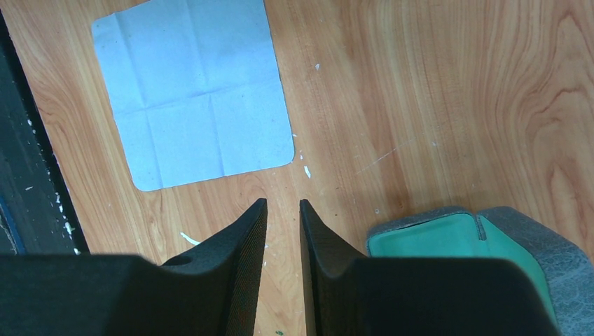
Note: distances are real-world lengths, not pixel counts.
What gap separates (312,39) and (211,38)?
71 millimetres

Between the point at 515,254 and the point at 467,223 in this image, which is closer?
the point at 515,254

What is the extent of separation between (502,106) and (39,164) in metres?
0.36

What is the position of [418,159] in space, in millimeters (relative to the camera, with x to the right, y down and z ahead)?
(79, -5, 192)

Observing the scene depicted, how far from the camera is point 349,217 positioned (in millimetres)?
209

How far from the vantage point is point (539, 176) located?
0.585 ft

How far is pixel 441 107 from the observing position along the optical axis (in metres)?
0.18

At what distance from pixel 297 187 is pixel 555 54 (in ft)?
0.56

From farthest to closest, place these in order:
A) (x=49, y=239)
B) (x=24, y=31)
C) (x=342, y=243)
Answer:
1. (x=49, y=239)
2. (x=24, y=31)
3. (x=342, y=243)

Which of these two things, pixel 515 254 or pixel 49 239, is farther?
pixel 49 239

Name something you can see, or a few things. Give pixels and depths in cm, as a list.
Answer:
- pale blue cloth (196, 98): 21.9 cm

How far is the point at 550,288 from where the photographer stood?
0.363ft

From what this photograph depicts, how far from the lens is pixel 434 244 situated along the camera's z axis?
0.20m

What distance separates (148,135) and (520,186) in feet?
0.84

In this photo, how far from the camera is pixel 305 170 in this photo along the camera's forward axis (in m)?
0.21

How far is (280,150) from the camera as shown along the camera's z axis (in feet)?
0.69

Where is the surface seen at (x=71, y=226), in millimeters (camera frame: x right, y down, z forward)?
(-201, 54, 269)

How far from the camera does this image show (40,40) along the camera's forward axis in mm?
240
